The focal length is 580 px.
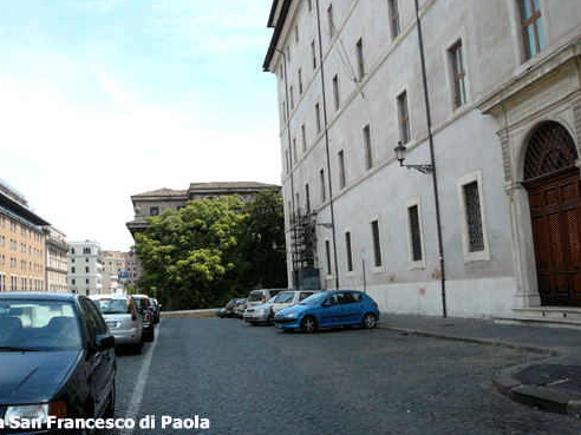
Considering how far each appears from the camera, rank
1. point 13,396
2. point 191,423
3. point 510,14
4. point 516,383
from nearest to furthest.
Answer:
1. point 13,396
2. point 191,423
3. point 516,383
4. point 510,14

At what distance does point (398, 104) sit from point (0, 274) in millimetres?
69191

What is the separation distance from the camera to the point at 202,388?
836cm

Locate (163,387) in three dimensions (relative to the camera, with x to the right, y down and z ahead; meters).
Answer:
(-1.89, 2.53, 8.55)

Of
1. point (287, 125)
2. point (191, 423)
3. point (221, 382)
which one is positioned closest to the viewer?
point (191, 423)

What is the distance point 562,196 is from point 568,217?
0.53m

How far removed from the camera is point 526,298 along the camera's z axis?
14736mm

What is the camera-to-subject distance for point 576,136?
12.7 metres

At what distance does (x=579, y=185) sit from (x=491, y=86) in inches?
171

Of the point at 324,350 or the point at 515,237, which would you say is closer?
the point at 324,350

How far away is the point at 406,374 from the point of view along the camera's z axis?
8.97 meters

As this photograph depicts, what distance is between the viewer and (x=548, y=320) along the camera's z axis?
44.2ft

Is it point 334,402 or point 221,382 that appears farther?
point 221,382

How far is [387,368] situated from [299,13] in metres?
33.8

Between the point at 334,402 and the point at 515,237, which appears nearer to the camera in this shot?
the point at 334,402

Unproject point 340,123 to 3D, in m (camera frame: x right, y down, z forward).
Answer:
(2.68, -5.05, 30.86)

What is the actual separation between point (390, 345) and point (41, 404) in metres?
10.2

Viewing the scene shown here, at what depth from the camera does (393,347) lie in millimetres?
12819

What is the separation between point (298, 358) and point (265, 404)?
178 inches

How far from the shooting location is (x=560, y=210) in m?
13.9

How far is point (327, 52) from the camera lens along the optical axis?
32569 mm

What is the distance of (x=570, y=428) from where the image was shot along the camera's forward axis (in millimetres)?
5557

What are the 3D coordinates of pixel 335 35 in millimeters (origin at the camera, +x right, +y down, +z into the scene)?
(2411, -9643, 30699)
